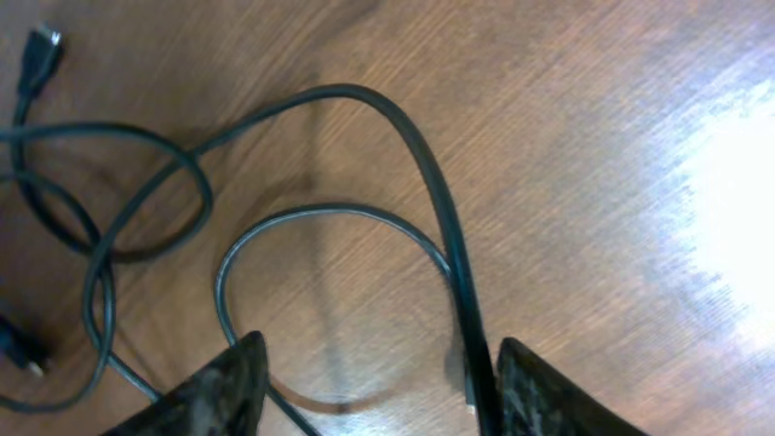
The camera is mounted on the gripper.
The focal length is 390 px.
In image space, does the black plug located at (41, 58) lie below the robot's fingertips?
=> no
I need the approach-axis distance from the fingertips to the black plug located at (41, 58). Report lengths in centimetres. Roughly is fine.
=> 16
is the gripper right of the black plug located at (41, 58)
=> yes
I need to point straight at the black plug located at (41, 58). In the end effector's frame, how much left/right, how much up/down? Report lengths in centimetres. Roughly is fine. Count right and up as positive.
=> [-19, 6]
